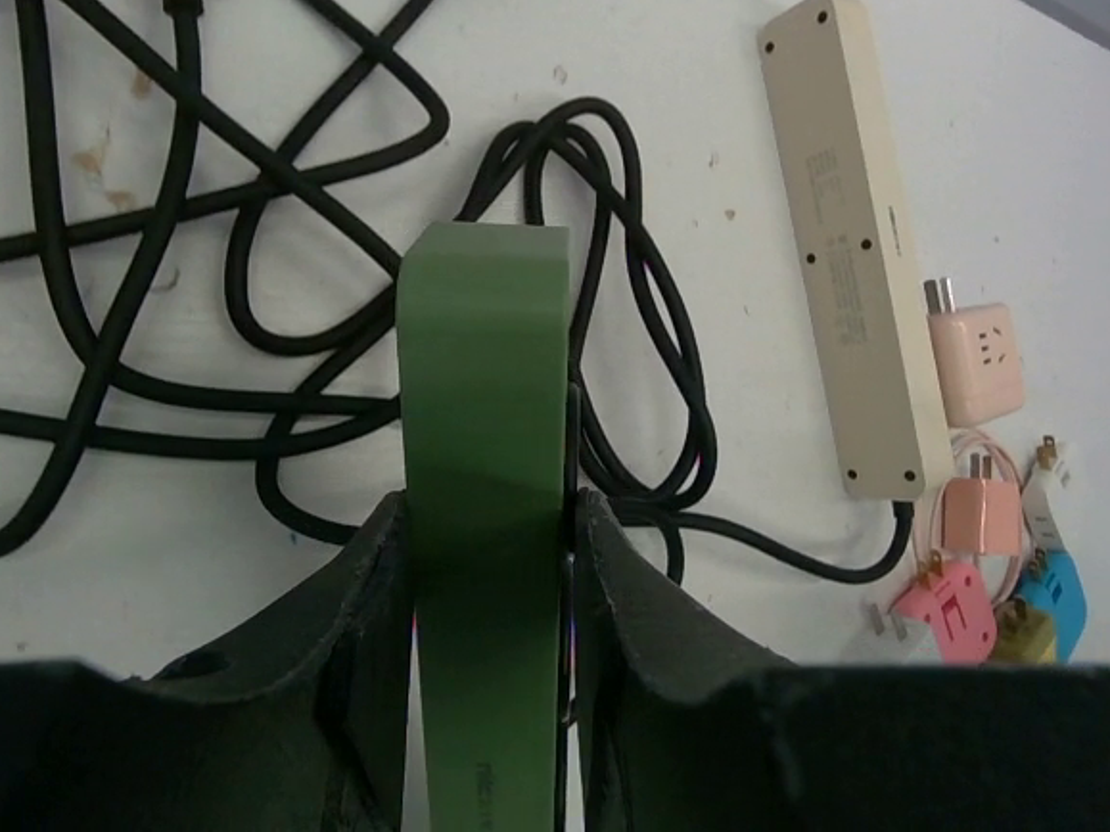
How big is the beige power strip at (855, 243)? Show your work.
Real size ≈ 24.7 cm
Edge pixels: (808, 0), (905, 499)
Apparent size = sqrt((905 - 808)^2 + (499 - 0)^2) = 508 px
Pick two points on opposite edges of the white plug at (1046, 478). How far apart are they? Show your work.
Real size ≈ 7.2 cm
Edge pixels: (1045, 438), (1048, 551)
Apparent size = sqrt((1048 - 1045)^2 + (551 - 438)^2) = 113 px
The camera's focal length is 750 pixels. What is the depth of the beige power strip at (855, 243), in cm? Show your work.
Distance = focal length * real size / apparent size = 750 * 24.7 / 508 = 36.5 cm
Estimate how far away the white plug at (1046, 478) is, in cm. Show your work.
Distance = focal length * real size / apparent size = 750 * 7.2 / 113 = 47.8 cm
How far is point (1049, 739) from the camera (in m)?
0.03
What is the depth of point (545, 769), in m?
0.14
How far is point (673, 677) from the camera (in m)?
0.07
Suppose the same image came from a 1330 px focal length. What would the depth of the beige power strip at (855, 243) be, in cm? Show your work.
Distance = focal length * real size / apparent size = 1330 * 24.7 / 508 = 64.7 cm
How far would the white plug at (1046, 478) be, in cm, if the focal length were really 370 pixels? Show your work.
Distance = focal length * real size / apparent size = 370 * 7.2 / 113 = 23.6 cm
